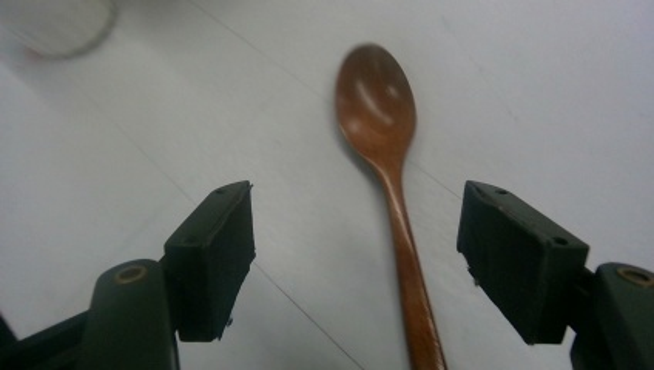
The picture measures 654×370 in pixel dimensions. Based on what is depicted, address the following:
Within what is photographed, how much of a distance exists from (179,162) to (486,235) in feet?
0.540

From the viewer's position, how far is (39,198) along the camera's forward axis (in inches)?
7.52

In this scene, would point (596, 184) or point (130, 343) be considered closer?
point (130, 343)

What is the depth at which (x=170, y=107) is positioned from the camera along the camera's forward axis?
0.202 meters

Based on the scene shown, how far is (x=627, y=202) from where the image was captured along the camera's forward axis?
0.165m

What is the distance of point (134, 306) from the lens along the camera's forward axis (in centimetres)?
5.7

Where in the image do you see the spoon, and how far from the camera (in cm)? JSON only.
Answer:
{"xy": [378, 108], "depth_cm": 17.2}

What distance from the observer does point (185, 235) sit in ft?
0.235

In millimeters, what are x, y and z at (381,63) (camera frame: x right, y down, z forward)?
(29, -64, 176)

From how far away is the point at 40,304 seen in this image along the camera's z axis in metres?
0.173

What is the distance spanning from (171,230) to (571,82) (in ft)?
0.771

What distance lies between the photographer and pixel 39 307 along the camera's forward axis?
17.3 centimetres

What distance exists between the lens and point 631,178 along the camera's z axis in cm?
16.9

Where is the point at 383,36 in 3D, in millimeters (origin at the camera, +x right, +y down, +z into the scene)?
(35, -91, 205)

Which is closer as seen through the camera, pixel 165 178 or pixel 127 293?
pixel 127 293

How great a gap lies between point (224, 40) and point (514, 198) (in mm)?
195

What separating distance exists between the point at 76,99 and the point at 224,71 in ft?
0.315

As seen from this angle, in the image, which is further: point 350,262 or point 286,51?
point 286,51
